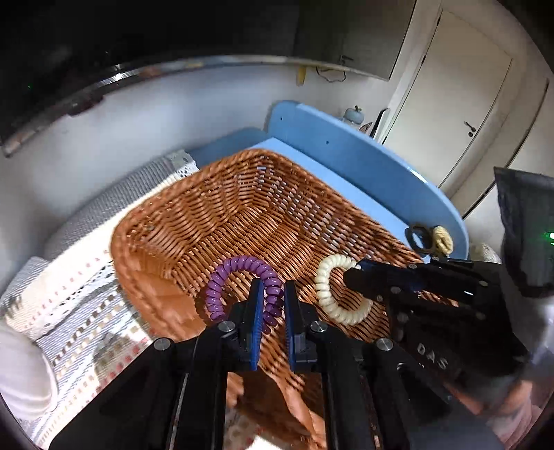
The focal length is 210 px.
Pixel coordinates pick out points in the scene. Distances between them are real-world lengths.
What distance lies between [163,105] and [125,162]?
8.5 centimetres

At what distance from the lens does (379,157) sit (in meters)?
0.28

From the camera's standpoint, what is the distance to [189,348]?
0.214ft

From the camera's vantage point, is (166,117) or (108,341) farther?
(166,117)

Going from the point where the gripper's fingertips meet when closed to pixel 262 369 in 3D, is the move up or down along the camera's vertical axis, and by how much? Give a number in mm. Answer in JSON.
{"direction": "down", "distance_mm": 68}

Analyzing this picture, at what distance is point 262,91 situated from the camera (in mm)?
322

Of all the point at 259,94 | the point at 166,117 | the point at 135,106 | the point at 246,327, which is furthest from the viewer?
the point at 259,94

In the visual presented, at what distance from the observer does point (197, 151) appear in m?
0.29

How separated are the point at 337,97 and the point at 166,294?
2.297 feet

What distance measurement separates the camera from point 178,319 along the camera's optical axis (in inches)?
4.31

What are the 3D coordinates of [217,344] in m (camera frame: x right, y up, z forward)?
(-0.021, -0.041, 0.066)

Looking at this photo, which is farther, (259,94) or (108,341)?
(259,94)

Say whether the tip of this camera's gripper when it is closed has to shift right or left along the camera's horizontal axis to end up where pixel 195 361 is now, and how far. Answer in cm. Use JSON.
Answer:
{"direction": "left", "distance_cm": 2.6}

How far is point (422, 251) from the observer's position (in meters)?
0.26

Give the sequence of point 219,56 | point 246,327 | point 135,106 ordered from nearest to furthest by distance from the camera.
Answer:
point 246,327 → point 219,56 → point 135,106

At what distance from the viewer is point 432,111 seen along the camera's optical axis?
54.84 inches

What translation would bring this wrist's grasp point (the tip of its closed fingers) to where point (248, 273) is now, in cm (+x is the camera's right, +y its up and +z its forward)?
(-2.4, -0.3, 5.1)

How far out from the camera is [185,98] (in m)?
0.22

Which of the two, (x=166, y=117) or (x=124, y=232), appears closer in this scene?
(x=124, y=232)

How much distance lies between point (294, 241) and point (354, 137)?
0.19 meters

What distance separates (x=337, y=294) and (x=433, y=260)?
0.321ft

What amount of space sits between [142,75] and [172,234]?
0.435ft

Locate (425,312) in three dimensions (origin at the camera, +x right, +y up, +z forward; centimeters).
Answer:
(7.9, -4.4, 8.6)

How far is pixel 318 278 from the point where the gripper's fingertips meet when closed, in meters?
0.04

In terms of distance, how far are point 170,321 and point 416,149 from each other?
8.002 feet

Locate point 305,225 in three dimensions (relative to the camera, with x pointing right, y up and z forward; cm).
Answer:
(3.1, 0.5, 22.0)

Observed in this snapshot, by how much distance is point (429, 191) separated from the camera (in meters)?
0.25
